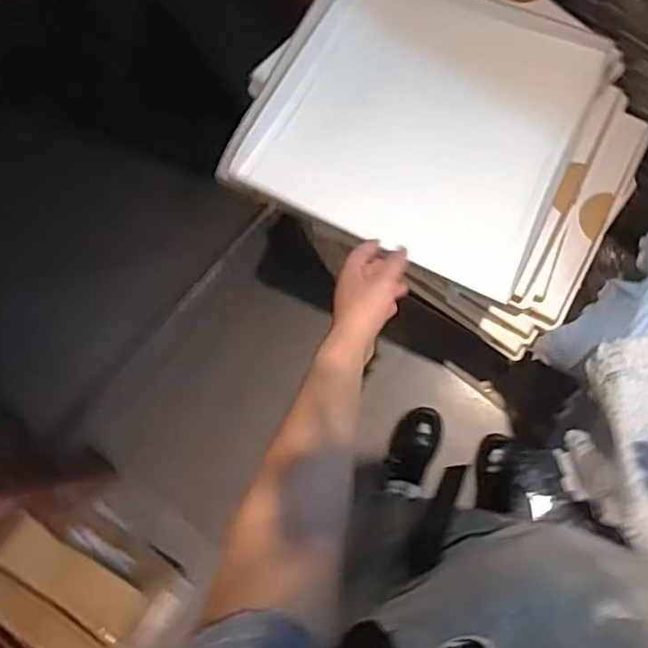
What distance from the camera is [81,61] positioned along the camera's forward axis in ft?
5.50

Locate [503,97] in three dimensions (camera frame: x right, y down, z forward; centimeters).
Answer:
(23.2, -29.2, 75.8)

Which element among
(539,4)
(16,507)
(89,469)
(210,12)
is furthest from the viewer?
(89,469)

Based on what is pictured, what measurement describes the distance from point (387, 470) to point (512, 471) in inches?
10.96

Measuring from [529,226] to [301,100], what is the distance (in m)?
0.33

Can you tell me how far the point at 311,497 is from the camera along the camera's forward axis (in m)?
0.43

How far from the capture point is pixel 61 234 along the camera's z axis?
177.1 cm

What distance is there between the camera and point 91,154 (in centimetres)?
176.6

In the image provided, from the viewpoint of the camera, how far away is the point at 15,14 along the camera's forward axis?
1.60 meters

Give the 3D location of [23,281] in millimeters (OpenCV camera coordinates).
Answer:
(-688, -119, 1698)

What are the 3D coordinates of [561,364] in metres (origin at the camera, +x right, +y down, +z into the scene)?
(0.321, 0.054, 0.813)

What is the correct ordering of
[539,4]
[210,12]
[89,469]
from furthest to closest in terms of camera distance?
[89,469]
[210,12]
[539,4]

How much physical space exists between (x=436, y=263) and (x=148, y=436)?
3.479ft

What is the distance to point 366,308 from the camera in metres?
0.59

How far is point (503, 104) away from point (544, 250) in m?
0.21

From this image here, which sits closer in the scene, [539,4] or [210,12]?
[539,4]

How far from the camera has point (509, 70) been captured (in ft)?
2.46

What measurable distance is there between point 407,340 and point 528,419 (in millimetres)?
326

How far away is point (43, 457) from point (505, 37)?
1.31 meters

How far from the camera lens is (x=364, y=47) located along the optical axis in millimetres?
794

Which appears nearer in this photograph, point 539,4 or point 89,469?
point 539,4

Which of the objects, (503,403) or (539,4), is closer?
(539,4)

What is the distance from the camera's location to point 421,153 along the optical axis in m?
0.79
